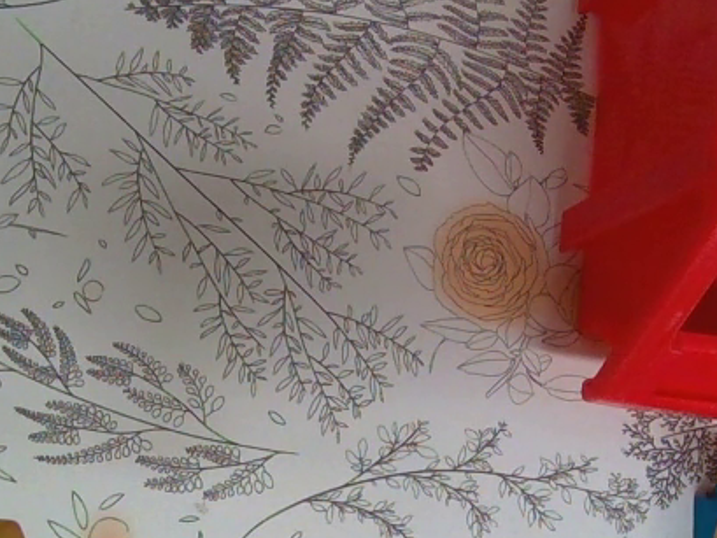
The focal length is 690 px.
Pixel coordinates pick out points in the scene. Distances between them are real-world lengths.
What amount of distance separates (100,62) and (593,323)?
17.3cm

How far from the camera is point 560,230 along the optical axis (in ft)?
0.762

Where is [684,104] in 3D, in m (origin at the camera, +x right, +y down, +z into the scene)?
(0.088, -0.044, 0.185)

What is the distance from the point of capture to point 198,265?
202 millimetres

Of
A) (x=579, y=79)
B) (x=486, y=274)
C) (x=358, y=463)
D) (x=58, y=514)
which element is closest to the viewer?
(x=58, y=514)

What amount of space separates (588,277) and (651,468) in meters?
0.066

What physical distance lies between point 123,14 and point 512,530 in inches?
7.83

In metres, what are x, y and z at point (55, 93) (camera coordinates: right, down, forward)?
(-0.090, -0.052, 0.203)

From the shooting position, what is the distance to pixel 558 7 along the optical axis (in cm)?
25.2

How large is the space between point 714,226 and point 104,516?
170 millimetres

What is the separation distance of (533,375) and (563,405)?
0.014 m

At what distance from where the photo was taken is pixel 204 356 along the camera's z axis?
0.643 ft

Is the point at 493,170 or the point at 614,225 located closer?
the point at 614,225

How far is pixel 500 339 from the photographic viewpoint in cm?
21.8

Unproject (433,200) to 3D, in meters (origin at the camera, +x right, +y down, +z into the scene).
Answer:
(0.025, -0.022, 0.224)

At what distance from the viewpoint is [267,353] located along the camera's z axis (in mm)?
200

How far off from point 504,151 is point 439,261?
0.047 m

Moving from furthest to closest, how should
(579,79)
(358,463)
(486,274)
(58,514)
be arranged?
1. (579,79)
2. (486,274)
3. (358,463)
4. (58,514)

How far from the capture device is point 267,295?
0.204m

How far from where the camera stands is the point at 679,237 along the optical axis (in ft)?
0.553

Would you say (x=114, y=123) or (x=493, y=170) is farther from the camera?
(x=493, y=170)

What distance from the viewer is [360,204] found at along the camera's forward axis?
0.217 metres

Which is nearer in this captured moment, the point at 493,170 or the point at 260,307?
the point at 260,307
